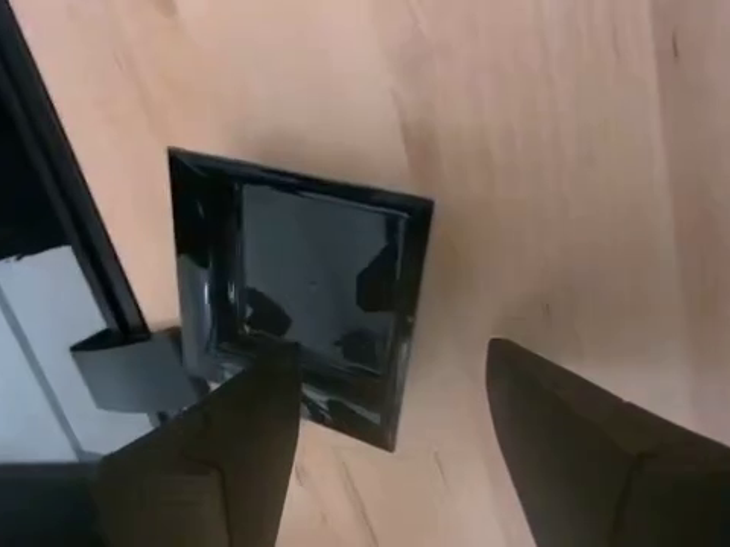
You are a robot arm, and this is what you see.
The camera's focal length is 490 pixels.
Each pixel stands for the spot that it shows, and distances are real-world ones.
| the spot at pixel (256,75) → the spot at pixel (574,376) length | 89mm |
| nearer the camera, the spot at pixel (227,286) or the spot at pixel (533,52) | the spot at pixel (533,52) |
| the spot at pixel (534,356) distance from lens | 96mm |
| relative depth the spot at pixel (256,75) wrt the spot at pixel (574,376) | 21mm |
